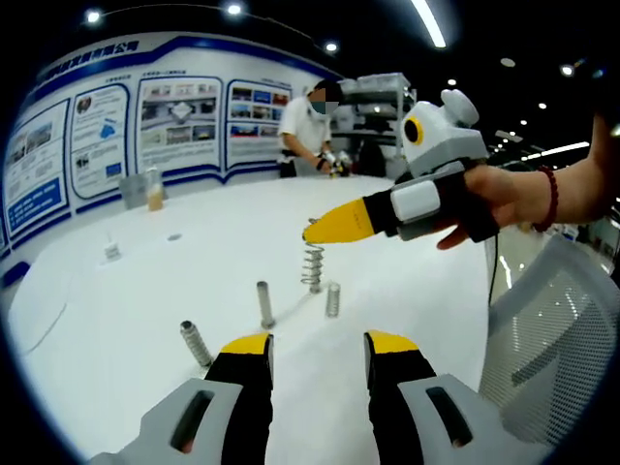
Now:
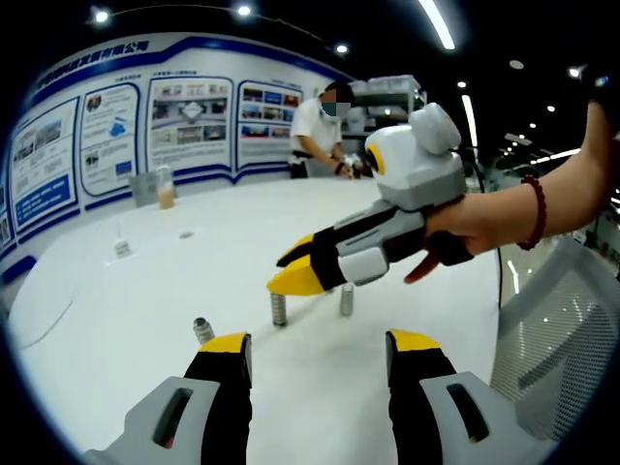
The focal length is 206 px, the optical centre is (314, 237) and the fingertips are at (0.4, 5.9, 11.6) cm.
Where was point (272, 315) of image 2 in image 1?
[260, 316]
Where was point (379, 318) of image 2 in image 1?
[365, 317]
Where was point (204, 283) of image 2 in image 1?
[192, 285]
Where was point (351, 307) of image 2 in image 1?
[338, 308]
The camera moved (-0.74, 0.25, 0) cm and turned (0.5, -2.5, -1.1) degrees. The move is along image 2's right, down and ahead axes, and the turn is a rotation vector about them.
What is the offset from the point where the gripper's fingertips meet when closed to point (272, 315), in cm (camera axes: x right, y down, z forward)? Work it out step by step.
Same point in image 1: (260, 316)
Lens distortion: small
Corrected for the turn = (260, 316) rotated by (-0.5, 2.5, 1.1) degrees = (268, 316)
Parallax in x = 268 - 272 = -4 px, too small to triangulate
Estimated depth ≈ 20.9 cm
Right of the camera ≈ -4.6 cm
Down from the camera ≈ 8.5 cm
Offset = (right, down, depth) - fingertips = (-4.6, 8.5, 20.9) - (0.4, 5.9, 11.6) = (-5.0, 2.6, 9.3) cm
Would the fingertips close on that exact spot? no
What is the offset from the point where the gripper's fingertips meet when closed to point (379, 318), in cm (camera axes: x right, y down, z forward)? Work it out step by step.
Same point in image 1: (365, 317)
Lens distortion: small
Corrected for the turn = (365, 317) rotated by (-0.5, 2.5, 1.1) degrees = (373, 321)
Parallax in x = 373 - 379 = -6 px, too small to triangulate
Estimated depth ≈ 22.5 cm
Right of the camera ≈ 7.7 cm
Down from the camera ≈ 9.7 cm
Offset = (right, down, depth) - fingertips = (7.7, 9.7, 22.5) - (0.4, 5.9, 11.6) = (7.3, 3.8, 10.9) cm
Would the fingertips close on that exact spot? no
